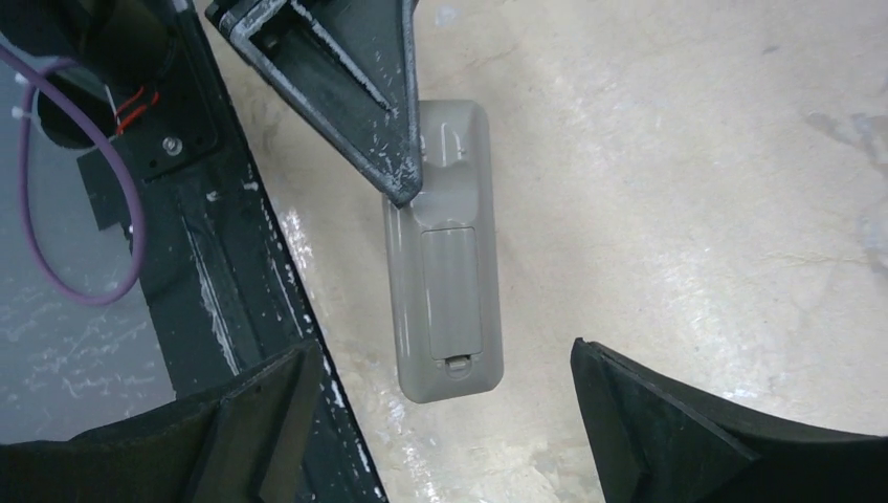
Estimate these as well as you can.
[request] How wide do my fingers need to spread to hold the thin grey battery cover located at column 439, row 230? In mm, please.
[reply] Around 47 millimetres
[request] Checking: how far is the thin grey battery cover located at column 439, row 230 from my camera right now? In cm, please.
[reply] Around 19.1 centimetres
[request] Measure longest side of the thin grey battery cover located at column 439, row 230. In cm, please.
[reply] Around 12.5 centimetres
